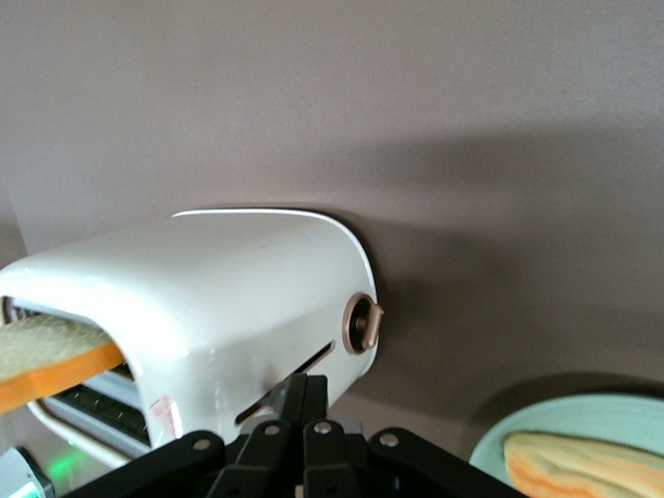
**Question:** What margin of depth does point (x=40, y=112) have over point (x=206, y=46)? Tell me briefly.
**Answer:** About 16.0 cm further away.

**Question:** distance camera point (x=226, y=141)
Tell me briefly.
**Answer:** It's roughly 33.2 cm from the lens.

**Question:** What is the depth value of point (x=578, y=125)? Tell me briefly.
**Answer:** 20.4 cm or so.

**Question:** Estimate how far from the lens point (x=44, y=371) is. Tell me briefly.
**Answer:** Maybe 18.4 cm.

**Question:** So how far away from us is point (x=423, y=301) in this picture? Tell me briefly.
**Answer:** Maybe 27.7 cm.

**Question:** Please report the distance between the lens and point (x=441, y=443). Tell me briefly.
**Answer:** Its depth is about 30.1 cm.

